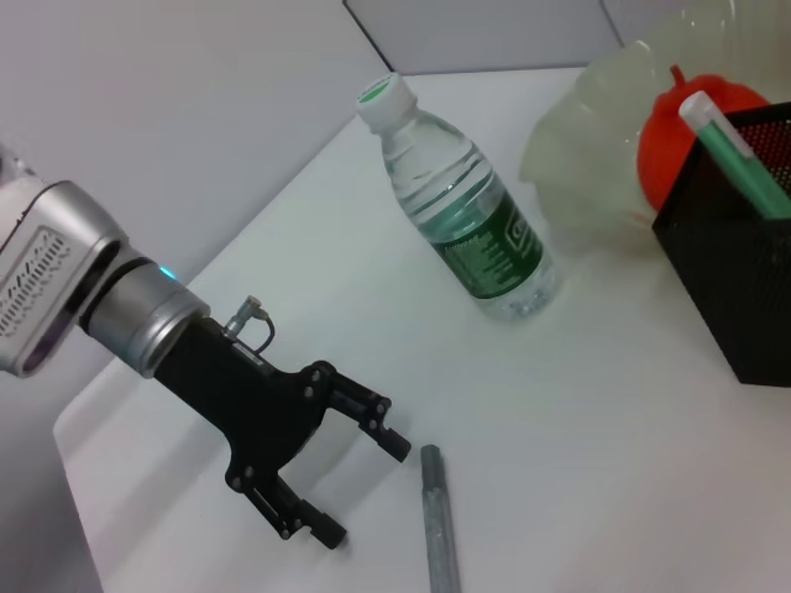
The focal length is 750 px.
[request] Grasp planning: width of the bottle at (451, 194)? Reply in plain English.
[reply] Looks like 57 millimeters.
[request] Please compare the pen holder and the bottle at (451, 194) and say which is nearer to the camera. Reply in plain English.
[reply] the pen holder
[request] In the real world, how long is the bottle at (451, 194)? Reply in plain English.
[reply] My estimate is 179 millimeters.
